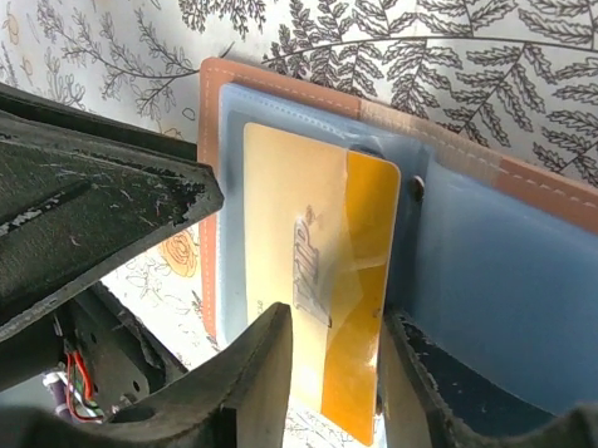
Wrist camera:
distance from camera to the surface at 319,250? I need it in metres. Digits only.
0.149

distance from camera to the surface at 583,116? I need it in metres. Digits only.
0.103

distance from camera to the surface at 219,59? I need it in metres. Digits only.
0.170

distance from camera to the surface at 444,367? I need it in metres. Digits only.
0.093

distance from camera to the surface at 361,409? I need it in metres. Digits only.
0.157

